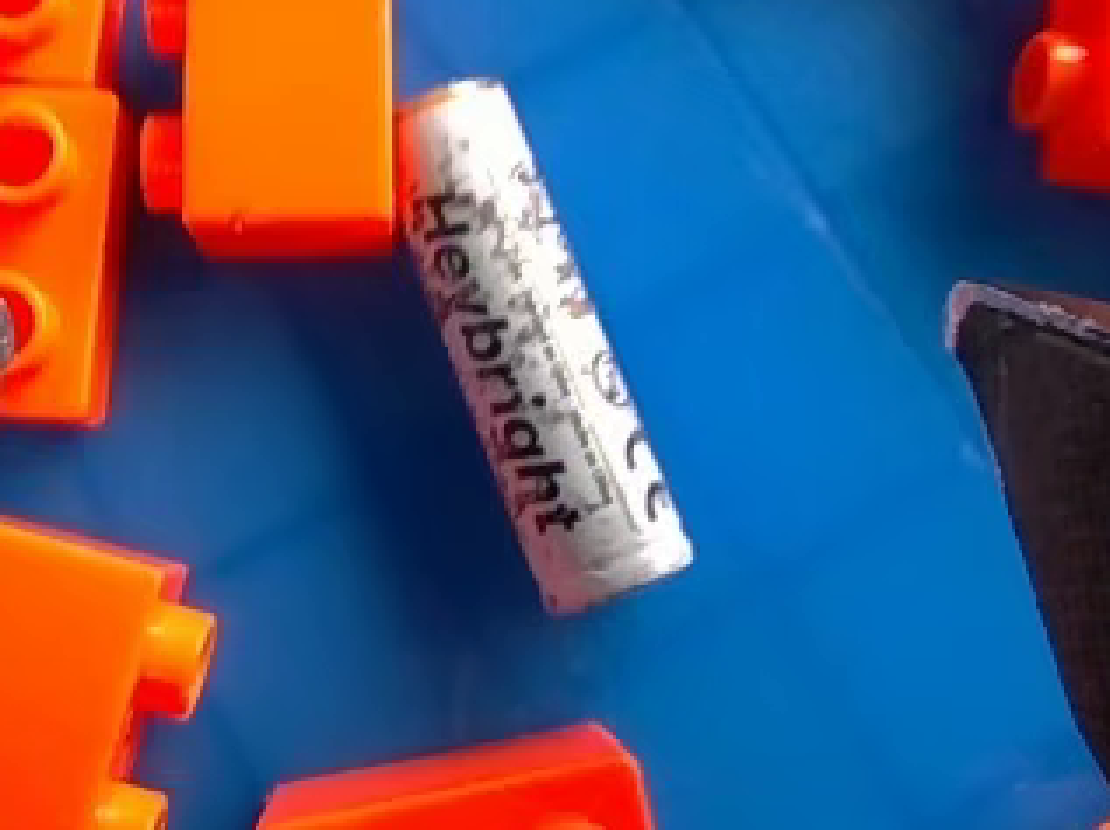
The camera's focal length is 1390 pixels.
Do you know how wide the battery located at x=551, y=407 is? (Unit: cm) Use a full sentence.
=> Side to side, the width of the battery located at x=551, y=407 is about 1.3cm.
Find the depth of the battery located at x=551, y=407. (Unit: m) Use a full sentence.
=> The battery located at x=551, y=407 has a depth from the camera of 0.113m.
